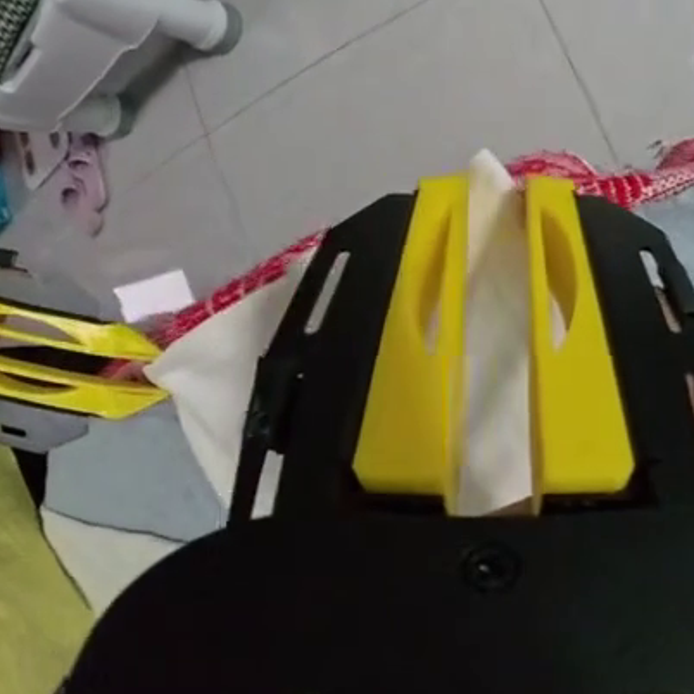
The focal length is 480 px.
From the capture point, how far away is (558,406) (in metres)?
0.069

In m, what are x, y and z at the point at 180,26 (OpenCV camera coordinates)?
(-0.447, -0.703, 0.972)

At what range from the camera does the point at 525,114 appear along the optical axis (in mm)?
861

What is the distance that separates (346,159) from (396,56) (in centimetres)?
26.7

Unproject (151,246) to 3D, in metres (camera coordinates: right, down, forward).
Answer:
(-0.609, -0.271, 1.444)

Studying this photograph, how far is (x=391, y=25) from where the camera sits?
3.025ft

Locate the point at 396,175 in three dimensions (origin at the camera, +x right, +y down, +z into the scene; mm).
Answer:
(101, -380, 1032)

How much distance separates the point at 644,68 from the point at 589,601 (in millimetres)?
1037

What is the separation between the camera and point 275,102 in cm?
111.2

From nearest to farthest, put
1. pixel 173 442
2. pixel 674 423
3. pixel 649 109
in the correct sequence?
pixel 674 423 < pixel 173 442 < pixel 649 109

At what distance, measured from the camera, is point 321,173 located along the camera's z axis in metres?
1.114

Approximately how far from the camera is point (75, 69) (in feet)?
3.143

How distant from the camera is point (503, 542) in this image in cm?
5.4

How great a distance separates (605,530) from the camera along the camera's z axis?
5.1 cm

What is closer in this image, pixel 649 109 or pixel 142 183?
pixel 649 109

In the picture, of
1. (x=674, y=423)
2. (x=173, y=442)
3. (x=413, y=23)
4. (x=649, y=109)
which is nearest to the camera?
(x=674, y=423)

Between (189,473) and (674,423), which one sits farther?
(189,473)

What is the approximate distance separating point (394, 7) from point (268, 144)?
0.459 metres

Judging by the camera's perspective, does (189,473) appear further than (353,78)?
No

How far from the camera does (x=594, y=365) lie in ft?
0.232

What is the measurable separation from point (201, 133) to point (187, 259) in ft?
1.162

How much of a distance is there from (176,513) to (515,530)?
0.983 feet

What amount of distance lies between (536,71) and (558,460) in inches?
39.73
